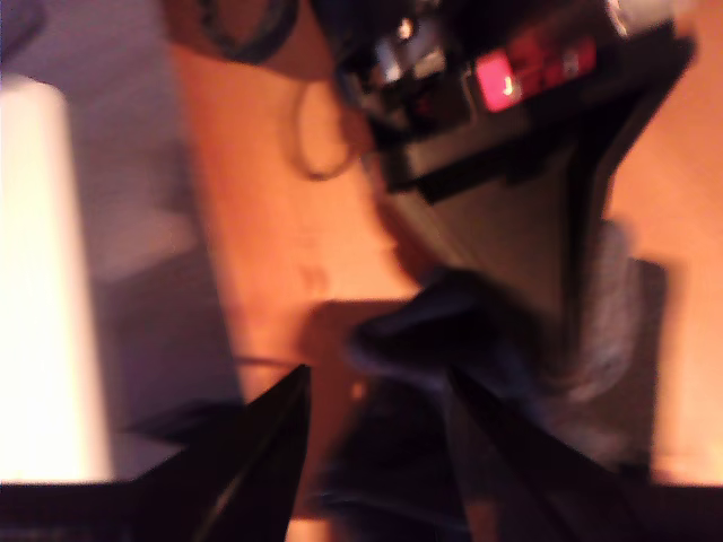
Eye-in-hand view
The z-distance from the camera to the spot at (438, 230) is 116 millimetres.
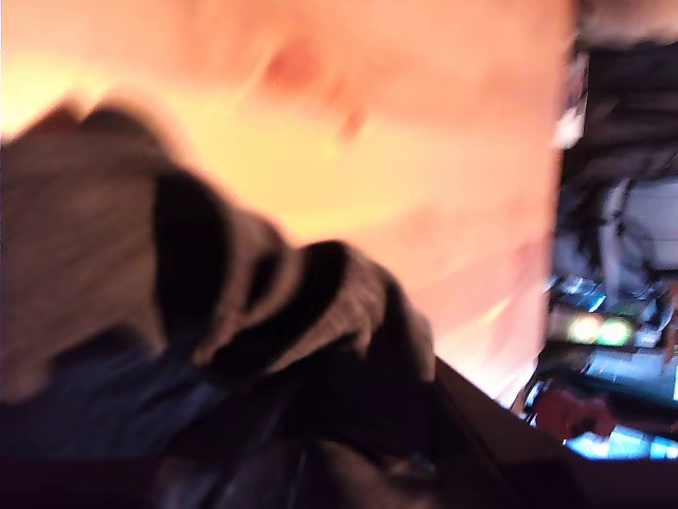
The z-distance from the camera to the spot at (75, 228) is 127 millimetres.
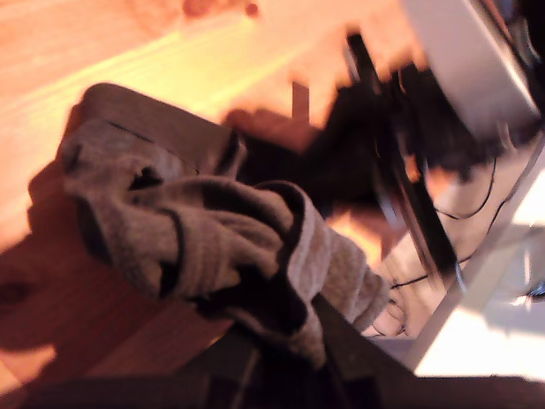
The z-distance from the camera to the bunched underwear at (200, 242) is 103 millimetres.
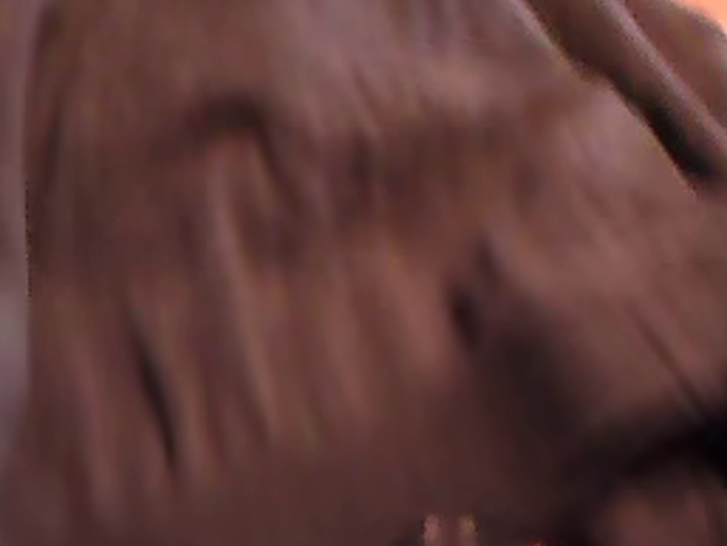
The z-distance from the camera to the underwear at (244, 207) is 252 millimetres.
